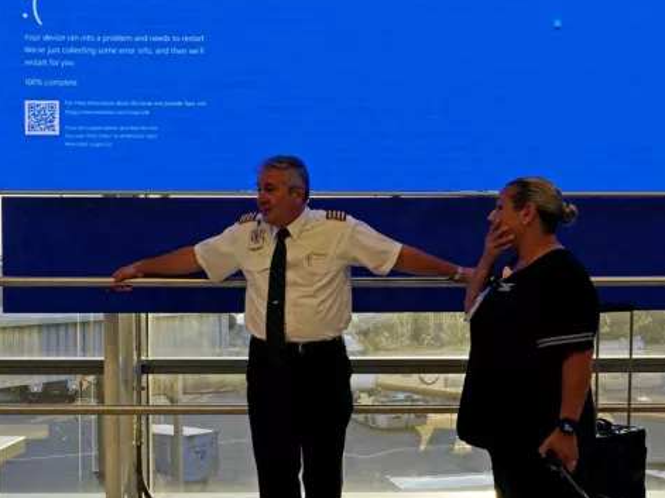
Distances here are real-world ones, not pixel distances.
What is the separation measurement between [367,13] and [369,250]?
1.19 meters

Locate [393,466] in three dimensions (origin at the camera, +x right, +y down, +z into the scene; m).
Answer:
(0.29, 1.03, 4.92)

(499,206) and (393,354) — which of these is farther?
(393,354)

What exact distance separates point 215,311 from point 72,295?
0.57 m

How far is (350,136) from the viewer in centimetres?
421

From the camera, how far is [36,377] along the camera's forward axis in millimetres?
4918

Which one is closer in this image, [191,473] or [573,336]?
[573,336]

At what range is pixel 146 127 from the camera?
4.20 meters

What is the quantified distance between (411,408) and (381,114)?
46.8 inches

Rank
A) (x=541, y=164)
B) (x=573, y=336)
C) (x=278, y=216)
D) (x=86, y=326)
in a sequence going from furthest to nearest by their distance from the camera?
(x=86, y=326) → (x=541, y=164) → (x=278, y=216) → (x=573, y=336)

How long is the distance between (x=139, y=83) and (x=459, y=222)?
54.5 inches

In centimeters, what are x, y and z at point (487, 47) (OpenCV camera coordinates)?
(62, -81, 418)

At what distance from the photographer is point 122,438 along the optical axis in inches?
179

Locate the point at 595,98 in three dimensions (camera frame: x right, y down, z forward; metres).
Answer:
(1.05, -0.60, 4.17)

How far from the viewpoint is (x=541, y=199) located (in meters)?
2.80

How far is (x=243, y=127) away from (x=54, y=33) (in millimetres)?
823

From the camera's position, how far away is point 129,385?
4.58m

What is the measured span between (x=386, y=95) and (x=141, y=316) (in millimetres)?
1536

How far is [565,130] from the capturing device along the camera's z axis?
4167mm

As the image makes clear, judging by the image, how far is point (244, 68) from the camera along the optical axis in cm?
421

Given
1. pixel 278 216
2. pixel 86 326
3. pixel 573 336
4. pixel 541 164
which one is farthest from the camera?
pixel 86 326

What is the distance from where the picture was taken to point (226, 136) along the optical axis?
4.20 meters

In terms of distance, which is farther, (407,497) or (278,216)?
(407,497)
